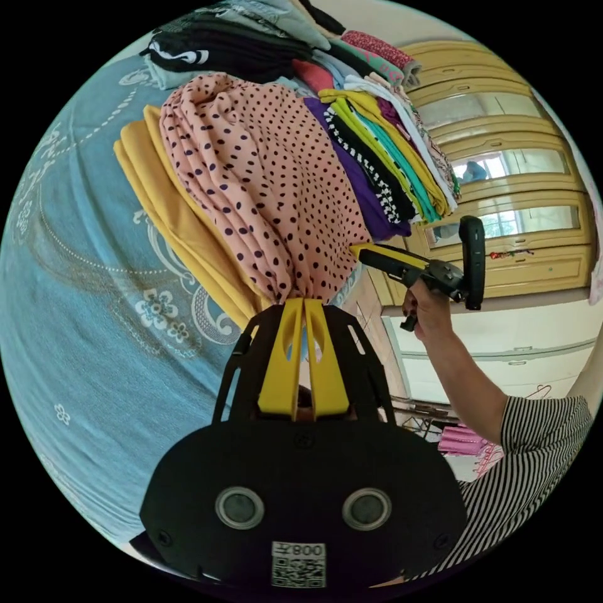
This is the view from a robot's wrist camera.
camera-nearest of the point at (357, 179) and the point at (199, 309): the point at (199, 309)
depth to the point at (433, 249): 115.9cm
sensor-to-point at (176, 374) distance: 14.4cm
